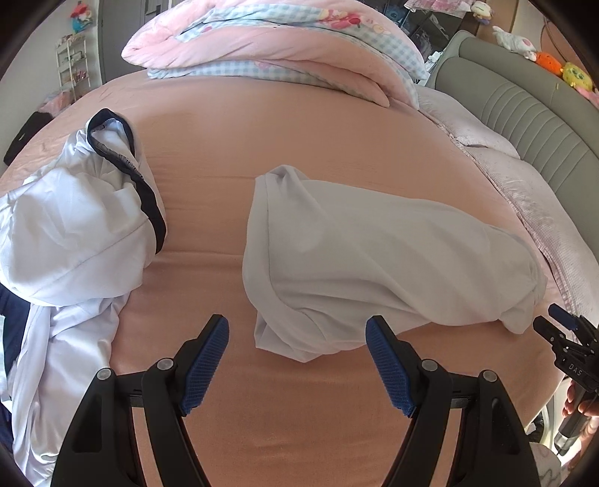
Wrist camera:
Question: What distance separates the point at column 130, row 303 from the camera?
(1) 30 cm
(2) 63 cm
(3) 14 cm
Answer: (3) 14 cm

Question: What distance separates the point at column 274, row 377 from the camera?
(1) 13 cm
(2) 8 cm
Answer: (1) 13 cm

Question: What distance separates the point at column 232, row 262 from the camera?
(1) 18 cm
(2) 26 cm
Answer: (1) 18 cm

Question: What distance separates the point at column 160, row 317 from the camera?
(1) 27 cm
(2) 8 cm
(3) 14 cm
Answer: (3) 14 cm

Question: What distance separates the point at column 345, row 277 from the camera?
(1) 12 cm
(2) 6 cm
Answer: (1) 12 cm

